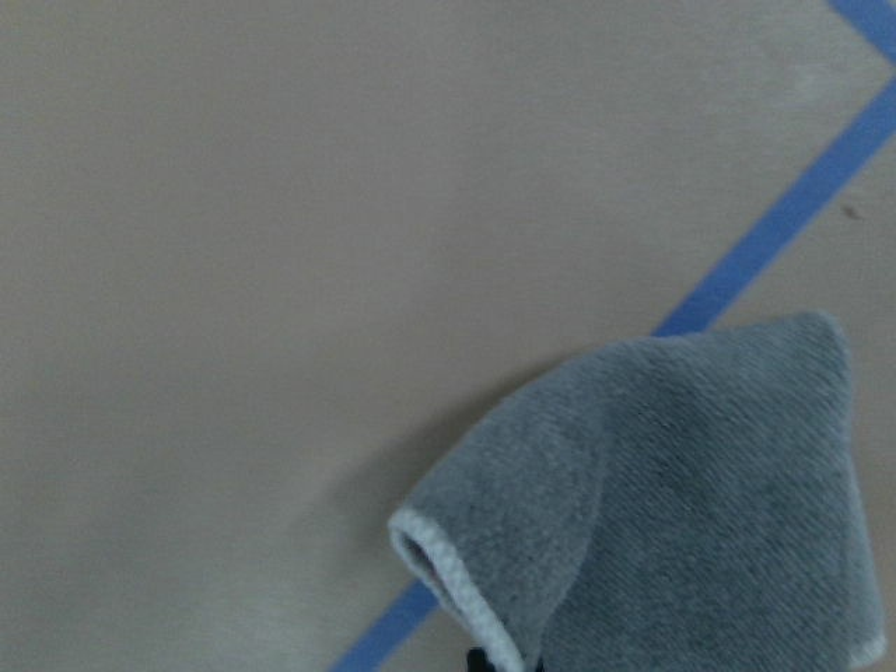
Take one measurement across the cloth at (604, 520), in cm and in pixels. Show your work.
True size ≈ 12.2 cm
Opposite edges: (394, 549), (859, 487)
Size in pixels = sqrt((859 - 394)^2 + (549 - 487)^2) = 469 px
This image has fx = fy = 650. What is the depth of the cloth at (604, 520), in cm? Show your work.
Distance = focal length * true size / size in pixels = 650 * 12.2 / 469 = 16.9 cm
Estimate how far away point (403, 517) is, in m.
0.154
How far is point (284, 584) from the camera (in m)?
0.192
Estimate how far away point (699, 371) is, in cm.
16.7
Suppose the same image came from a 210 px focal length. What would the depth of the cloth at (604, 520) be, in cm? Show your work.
Distance = focal length * true size / size in pixels = 210 * 12.2 / 469 = 5.5 cm
